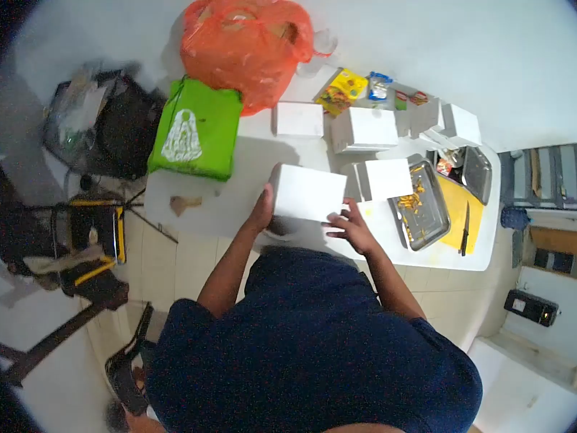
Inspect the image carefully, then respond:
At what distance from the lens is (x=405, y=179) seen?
66.5cm

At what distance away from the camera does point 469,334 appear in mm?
1802

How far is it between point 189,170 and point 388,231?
0.73 metres

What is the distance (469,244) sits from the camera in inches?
33.81

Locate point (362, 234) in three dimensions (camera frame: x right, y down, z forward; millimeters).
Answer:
(174, 42, 504)

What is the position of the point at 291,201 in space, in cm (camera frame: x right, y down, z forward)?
(0.6, -3.6, 51.9)

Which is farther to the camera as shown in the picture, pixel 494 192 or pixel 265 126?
pixel 494 192

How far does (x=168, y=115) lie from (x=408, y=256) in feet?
3.24

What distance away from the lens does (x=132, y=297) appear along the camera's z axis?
1409mm

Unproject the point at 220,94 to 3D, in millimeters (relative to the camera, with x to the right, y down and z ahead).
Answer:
(-224, -390, 615)

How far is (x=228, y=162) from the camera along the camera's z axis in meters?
0.66

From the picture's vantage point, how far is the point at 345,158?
30.01 inches

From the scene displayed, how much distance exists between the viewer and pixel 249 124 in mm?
758

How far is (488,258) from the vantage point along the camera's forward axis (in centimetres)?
90.1

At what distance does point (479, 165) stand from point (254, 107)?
1175mm

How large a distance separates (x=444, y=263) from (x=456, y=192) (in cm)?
35.0

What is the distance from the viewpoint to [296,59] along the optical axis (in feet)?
1.63

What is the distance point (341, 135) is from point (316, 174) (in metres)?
0.27

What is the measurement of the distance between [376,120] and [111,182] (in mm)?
1465
